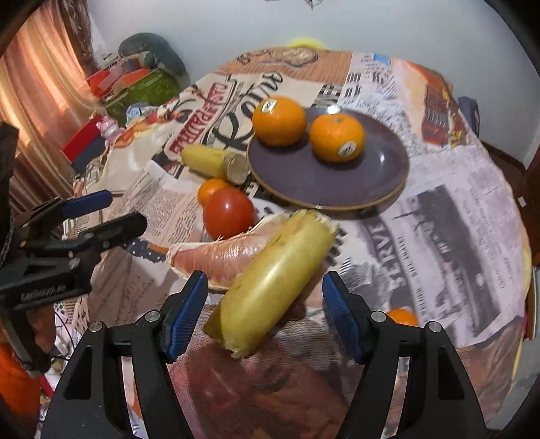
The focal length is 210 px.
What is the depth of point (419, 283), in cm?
13.9
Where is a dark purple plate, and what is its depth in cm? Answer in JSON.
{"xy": [291, 173], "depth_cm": 22.7}
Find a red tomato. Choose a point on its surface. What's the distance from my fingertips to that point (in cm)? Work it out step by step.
Where the fingertips would meet: at (265, 281), depth ≈ 12.9 cm
Red tomato: at (229, 215), depth ≈ 16.9 cm
Ahead = object depth − fingertip depth = 16.9 − 12.9 = 4.0 cm
Right of the fingertips ≈ -2.9 cm
Down from the fingertips ≈ -4.3 cm
Total distance = √(ahead² + right² + down²) = √(4.0² + (-2.9)² + (-4.3)²) = 6.5 cm
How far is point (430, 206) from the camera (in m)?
0.175
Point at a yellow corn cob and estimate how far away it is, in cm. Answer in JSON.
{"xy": [263, 293], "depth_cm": 11.7}
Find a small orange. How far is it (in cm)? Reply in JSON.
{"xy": [280, 122], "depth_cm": 21.5}
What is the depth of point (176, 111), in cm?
34.4
